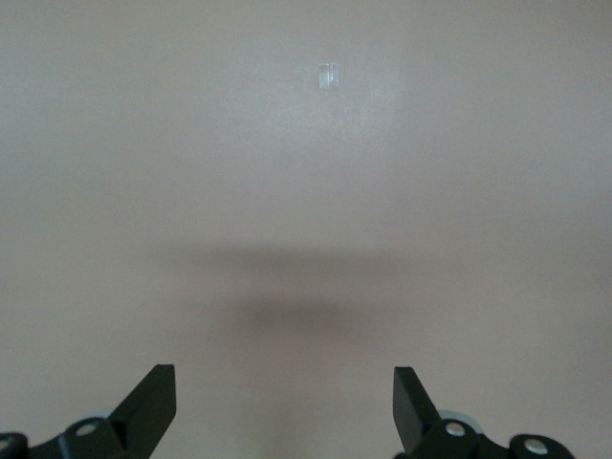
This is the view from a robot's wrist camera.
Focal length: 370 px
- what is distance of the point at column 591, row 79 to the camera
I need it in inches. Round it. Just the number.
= 18
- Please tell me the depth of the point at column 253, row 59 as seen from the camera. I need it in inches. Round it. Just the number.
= 18
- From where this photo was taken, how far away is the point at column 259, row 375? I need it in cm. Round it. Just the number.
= 53
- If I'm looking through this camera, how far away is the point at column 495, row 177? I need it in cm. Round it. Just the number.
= 48
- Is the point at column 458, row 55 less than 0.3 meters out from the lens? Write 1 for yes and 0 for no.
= 0
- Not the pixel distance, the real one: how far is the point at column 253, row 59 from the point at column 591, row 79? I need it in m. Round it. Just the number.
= 0.42
